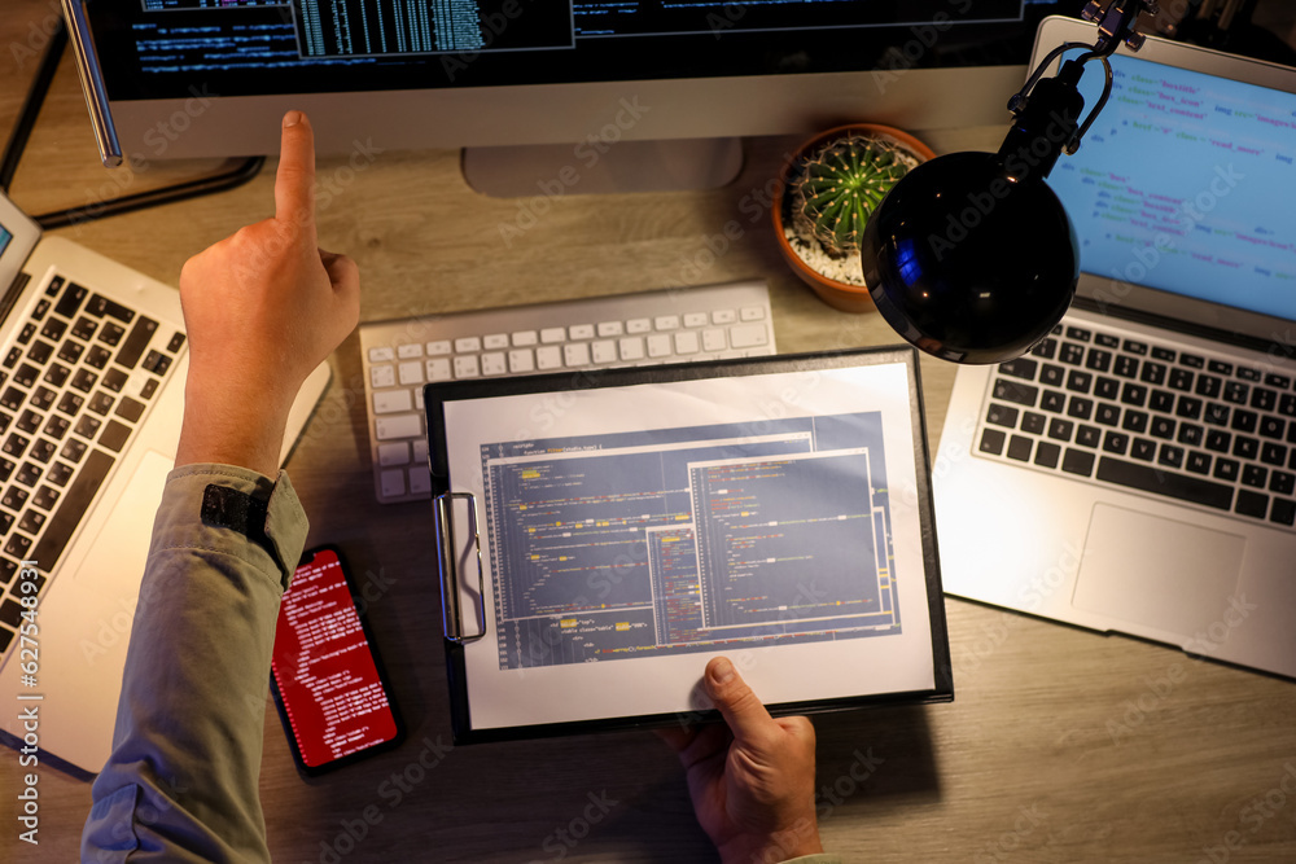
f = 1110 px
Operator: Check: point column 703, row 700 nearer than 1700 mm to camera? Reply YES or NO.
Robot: YES
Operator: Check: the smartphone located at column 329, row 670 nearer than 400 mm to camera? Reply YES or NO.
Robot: NO
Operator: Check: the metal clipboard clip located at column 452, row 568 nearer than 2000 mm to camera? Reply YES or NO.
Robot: YES
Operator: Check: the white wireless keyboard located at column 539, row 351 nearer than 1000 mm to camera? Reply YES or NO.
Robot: YES
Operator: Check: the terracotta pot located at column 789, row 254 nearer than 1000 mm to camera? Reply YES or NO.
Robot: YES
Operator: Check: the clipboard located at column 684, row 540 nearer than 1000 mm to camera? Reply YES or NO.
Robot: YES
